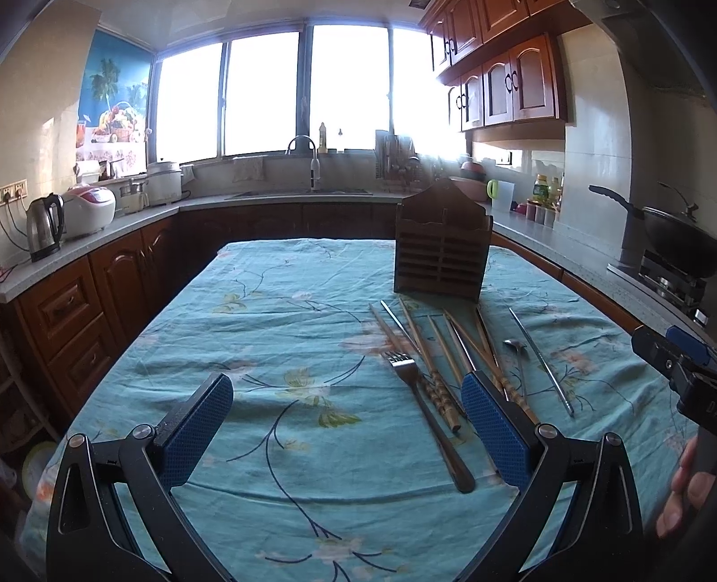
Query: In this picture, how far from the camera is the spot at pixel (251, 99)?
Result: 1.633 m.
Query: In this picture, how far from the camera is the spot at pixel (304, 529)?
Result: 0.120 m.
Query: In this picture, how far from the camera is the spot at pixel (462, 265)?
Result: 0.385 m.
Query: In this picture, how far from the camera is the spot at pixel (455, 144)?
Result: 1.814 m.
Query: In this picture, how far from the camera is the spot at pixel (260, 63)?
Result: 1.503 m.
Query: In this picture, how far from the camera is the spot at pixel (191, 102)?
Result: 1.564 m.
